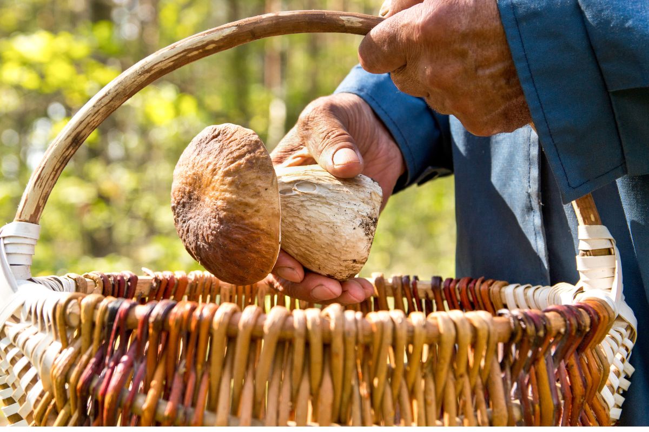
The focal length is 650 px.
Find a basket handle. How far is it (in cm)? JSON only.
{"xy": [200, 51], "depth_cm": 35.7}
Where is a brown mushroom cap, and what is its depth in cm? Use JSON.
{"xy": [228, 204], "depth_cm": 33.5}
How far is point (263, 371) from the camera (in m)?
0.270
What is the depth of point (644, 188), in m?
0.343
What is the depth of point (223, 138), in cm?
35.2
